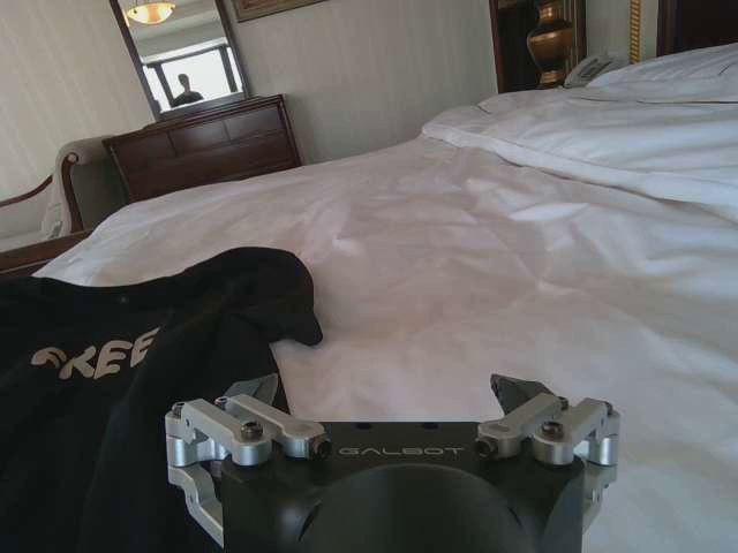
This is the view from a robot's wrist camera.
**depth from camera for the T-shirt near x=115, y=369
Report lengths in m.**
0.479 meters

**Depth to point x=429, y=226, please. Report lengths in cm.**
66.8 centimeters

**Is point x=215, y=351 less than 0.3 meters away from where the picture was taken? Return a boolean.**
false

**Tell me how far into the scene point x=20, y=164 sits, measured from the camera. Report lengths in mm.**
3222 millimeters

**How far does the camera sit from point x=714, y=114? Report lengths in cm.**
56.9 centimeters

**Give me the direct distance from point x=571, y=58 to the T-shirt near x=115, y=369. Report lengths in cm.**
236.7 centimeters

